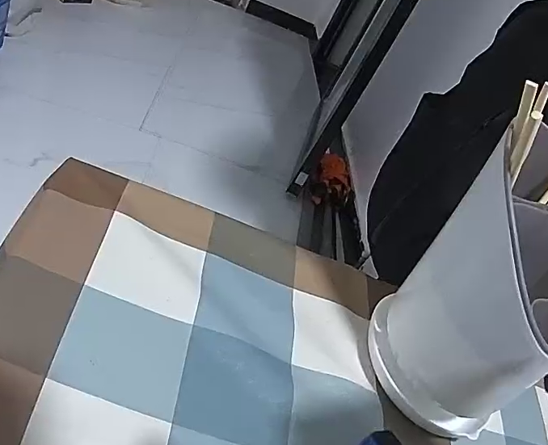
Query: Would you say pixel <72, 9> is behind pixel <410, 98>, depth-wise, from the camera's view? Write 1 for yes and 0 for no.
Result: 1
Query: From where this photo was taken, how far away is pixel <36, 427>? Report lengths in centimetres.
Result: 18.0 centimeters
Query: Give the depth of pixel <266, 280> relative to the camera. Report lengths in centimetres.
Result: 32.0 centimeters
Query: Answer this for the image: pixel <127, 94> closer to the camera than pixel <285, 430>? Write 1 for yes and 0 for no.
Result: 0
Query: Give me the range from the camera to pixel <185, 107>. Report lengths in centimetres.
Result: 131.5 centimeters
